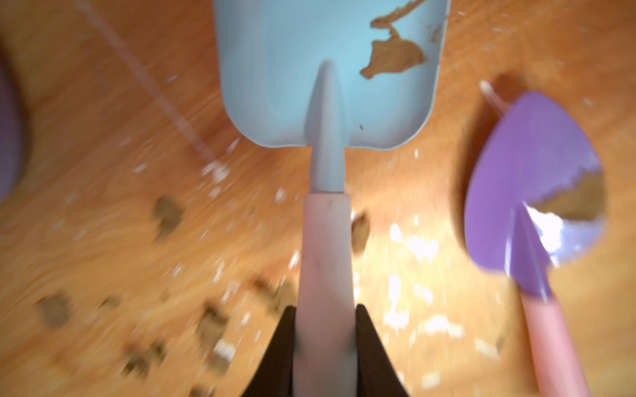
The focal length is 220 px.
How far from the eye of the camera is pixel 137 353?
19.5cm

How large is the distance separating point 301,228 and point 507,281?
0.141m

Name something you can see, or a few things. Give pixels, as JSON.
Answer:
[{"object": "light-blue hand trowel", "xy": [327, 86]}]

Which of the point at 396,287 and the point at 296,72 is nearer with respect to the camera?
the point at 296,72

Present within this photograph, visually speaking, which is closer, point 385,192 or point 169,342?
point 385,192

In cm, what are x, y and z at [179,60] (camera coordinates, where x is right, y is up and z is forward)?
(-8.7, 7.5, 13.6)

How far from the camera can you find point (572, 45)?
11.5 centimetres

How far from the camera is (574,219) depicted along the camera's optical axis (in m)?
0.129

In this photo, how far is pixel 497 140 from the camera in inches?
4.57

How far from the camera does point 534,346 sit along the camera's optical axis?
143mm

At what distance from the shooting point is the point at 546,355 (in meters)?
0.137

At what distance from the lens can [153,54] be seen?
5.38 inches

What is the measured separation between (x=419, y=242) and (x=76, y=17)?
9.91 inches

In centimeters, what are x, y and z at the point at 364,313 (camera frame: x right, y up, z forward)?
(1.6, -4.3, 8.5)

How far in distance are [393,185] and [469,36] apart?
0.274 ft

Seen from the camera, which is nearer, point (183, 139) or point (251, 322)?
point (183, 139)

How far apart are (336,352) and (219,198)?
0.123 metres

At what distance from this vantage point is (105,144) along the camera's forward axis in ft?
0.502
